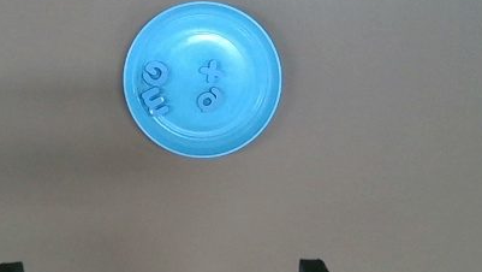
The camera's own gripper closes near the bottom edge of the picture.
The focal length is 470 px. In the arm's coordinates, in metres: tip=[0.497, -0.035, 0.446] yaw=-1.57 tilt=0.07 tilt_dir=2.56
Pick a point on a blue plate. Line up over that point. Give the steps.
Blue plate: at (202, 72)
Where the gripper would land: (194, 84)
Offset right in the image ≈ 0.010 m
Offset up in the image ≈ 0.015 m
Image right, in the arm's axes = (cos(yaw), sin(yaw)) = (cos(-1.57), sin(-1.57)) = (0.001, -1.000)
Image up, in the arm's axes = (-sin(yaw), cos(yaw)) = (1.000, 0.001)
Move = offset right * image right + offset up * image up = 0.010 * (0.001, -1.000) + 0.015 * (1.000, 0.001) = (0.015, -0.010) m
Goal = tip + move = (0.497, -0.035) + (0.015, -0.010) = (0.512, -0.045) m
Distance to move = sqrt(0.015^2 + (-0.010)^2) = 0.018 m
Lined up already (within 0.02 m)? 0.018 < 0.02, so yes
